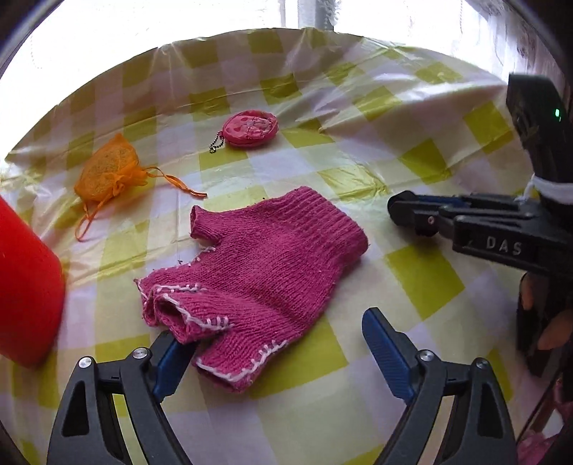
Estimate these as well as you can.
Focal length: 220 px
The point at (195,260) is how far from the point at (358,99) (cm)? 28.8
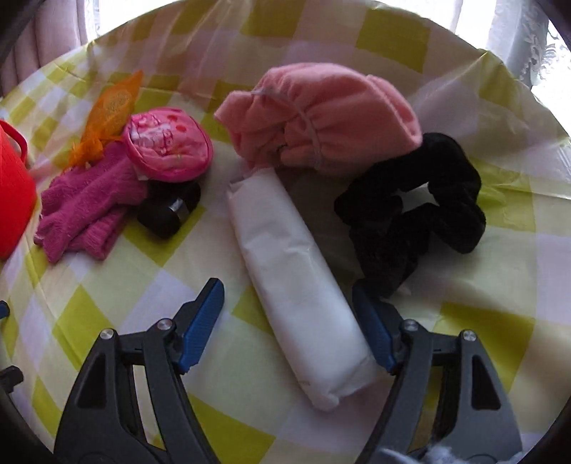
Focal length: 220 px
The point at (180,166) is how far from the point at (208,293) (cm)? 8.2
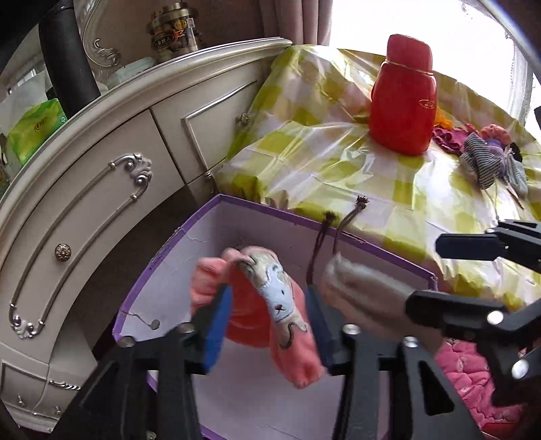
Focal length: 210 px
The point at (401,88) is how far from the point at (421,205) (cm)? 19.9
